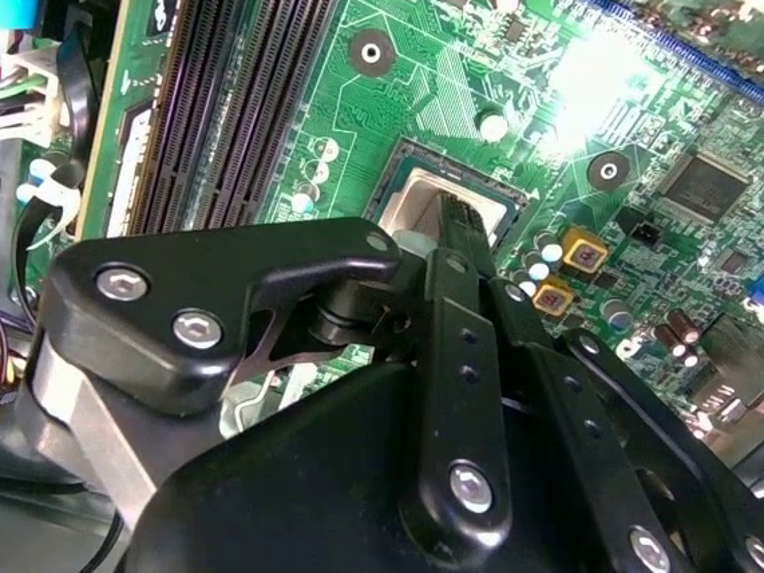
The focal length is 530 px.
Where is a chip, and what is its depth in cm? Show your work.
Position in the image: (703, 186)
Opposite edges: (689, 214), (718, 163)
Span in pixels = √((718 - 689)² + (214 - 163)²) = 59 px
Real span ≈ 1.7 cm
Distance = focal length · real span / span in pixels = 530 · 1.7 / 59 = 15.3 cm
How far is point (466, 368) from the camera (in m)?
0.085
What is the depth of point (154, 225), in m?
0.155
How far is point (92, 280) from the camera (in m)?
0.069
